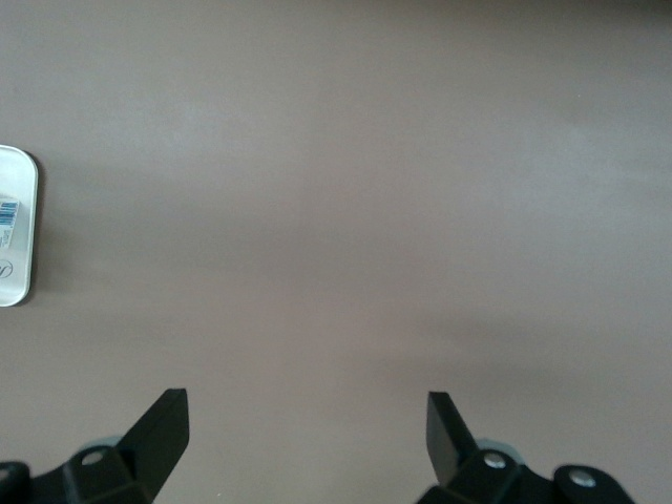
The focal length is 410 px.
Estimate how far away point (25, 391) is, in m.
0.589
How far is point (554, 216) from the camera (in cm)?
57.1
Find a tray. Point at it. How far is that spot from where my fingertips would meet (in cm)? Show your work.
Where the fingertips would meet: pixel (311, 401), depth ≈ 16.4 cm
Tray: pixel (16, 226), depth ≈ 55.0 cm
Ahead = object depth − fingertip depth = 55.0 − 16.4 = 38.6 cm
Right of the fingertips ≈ -43.0 cm
Down from the fingertips ≈ -9.7 cm
Total distance = √(ahead² + right² + down²) = √(38.6² + (-43.0)² + (-9.7)²) = 58.6 cm
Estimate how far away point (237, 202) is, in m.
0.561
